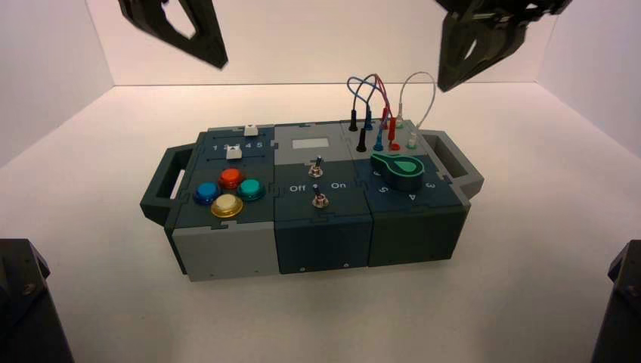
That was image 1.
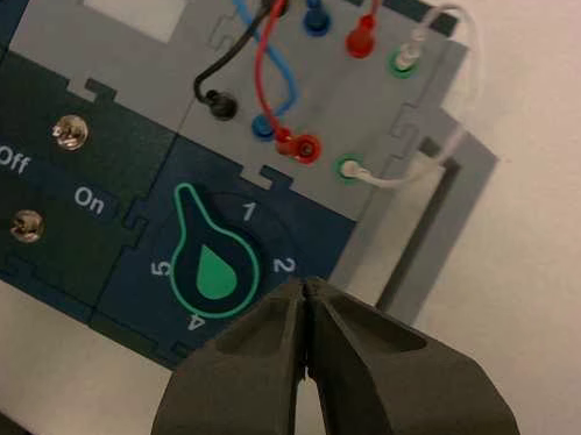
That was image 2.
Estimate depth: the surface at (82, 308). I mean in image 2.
The surface at (82, 308) is at a depth of 0.253 meters.
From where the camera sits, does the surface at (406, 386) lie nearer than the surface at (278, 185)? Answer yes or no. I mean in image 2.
Yes.
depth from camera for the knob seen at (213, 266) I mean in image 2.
Seen from the camera, the knob seen at (213, 266) lies at a depth of 0.227 meters.
